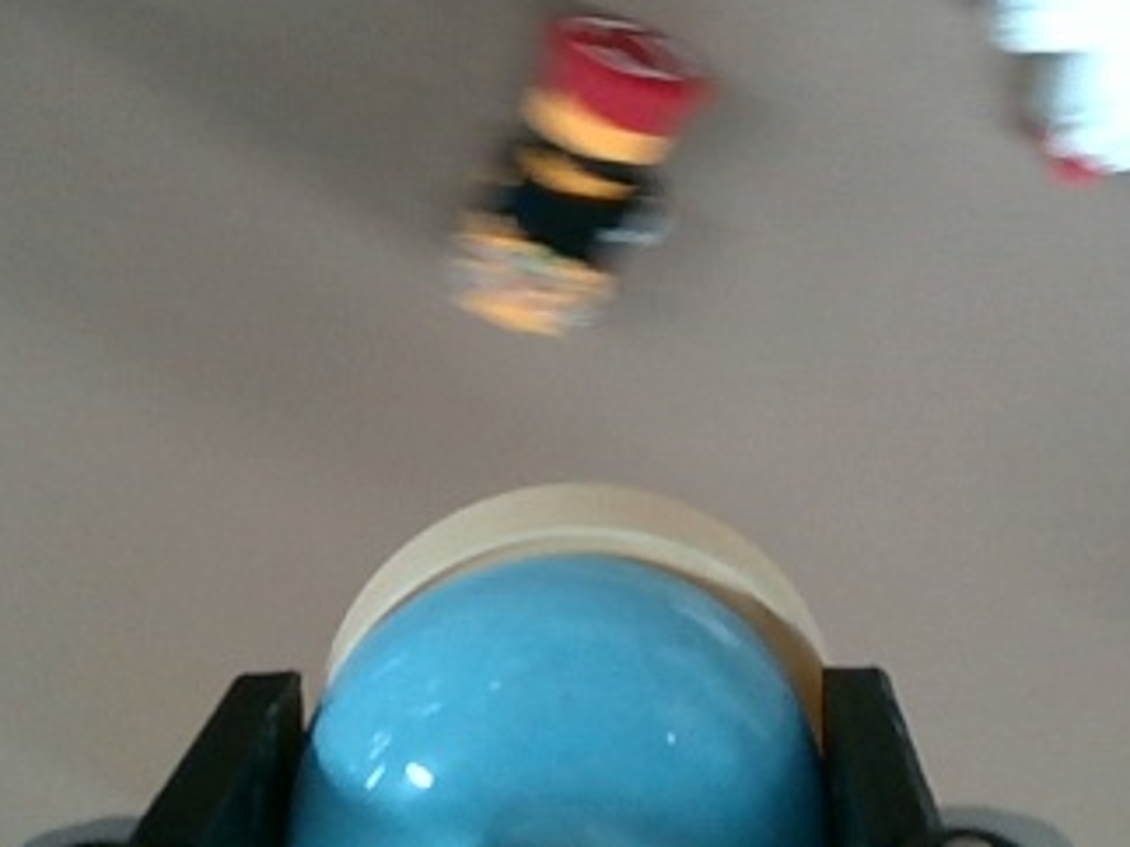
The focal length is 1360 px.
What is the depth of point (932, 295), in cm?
36.0
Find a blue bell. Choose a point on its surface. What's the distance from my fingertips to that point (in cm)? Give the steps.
Where the fingertips would meet: at (558, 726), depth ≈ 16.4 cm
Blue bell: at (558, 806), depth ≈ 12.4 cm
Ahead = object depth - fingertip depth = 12.4 - 16.4 = -4.0 cm
Right of the fingertips ≈ 0.3 cm
Down from the fingertips ≈ -0.7 cm
Straight-line distance = √(ahead² + right² + down²) = √((-4.0)² + 0.3² + (-0.7)²) = 4.1 cm
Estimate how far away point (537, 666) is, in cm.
13.1
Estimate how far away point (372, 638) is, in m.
0.141
